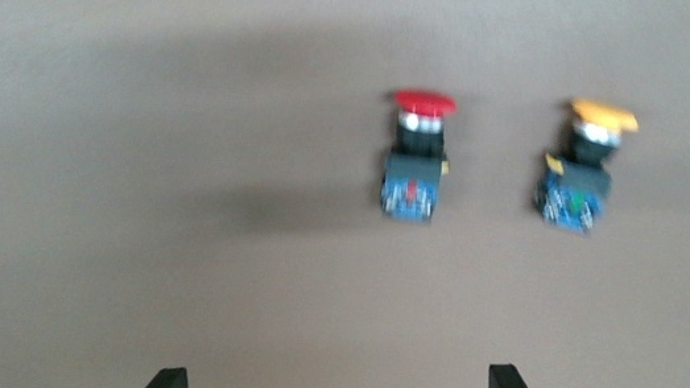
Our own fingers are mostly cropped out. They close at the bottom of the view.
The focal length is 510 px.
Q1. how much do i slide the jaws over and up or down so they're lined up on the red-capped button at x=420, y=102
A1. 4.0 cm right and 9.4 cm up

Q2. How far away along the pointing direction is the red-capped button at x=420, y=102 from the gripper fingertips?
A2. About 14.8 cm

